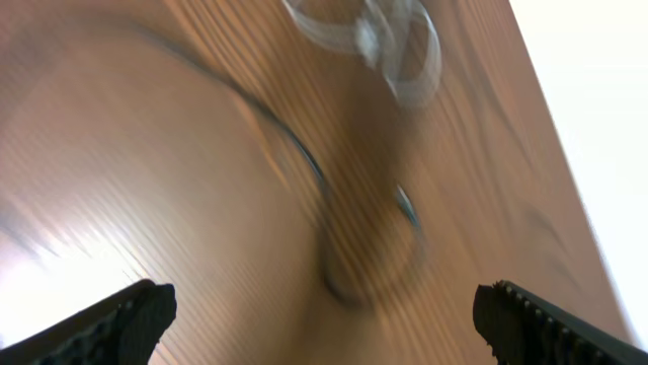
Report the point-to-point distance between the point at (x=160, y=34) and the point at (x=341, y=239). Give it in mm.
Approximately 248mm
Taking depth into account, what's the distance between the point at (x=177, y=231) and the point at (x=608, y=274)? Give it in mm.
Approximately 638mm
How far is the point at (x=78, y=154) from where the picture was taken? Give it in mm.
Approximately 253mm
